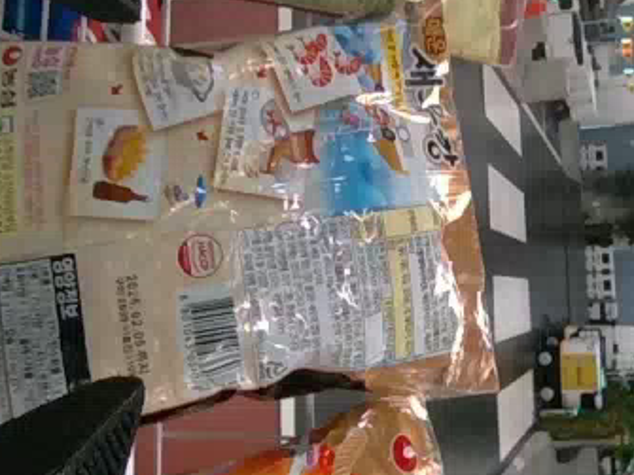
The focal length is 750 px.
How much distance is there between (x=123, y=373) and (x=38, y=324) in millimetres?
33

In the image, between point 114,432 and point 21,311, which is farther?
point 21,311

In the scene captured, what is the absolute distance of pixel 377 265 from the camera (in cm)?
28.3

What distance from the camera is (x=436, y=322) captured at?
0.29m

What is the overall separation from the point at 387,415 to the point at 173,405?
0.09m

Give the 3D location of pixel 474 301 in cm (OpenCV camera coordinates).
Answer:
(6.3, 2.6, 29.5)

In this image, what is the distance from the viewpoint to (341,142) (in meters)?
0.28

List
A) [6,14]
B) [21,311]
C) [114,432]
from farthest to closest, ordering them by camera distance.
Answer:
[6,14] > [21,311] > [114,432]

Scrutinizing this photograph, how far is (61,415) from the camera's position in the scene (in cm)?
14.4

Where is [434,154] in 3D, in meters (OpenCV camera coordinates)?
(0.047, -0.033, 0.295)

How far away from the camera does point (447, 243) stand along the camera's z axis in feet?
0.95

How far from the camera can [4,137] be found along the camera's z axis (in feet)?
0.92

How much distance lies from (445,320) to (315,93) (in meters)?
0.10

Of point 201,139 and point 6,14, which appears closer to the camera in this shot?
point 201,139

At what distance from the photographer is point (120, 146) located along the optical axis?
0.27 meters

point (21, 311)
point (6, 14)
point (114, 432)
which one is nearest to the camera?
point (114, 432)

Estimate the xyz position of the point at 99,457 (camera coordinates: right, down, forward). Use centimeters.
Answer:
(-3.7, 3.8, 13.9)

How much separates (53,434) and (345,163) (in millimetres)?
168

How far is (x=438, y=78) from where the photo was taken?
0.30 m

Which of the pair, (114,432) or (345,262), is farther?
(345,262)

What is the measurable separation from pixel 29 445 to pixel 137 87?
0.17 m

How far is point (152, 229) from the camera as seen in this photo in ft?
0.90
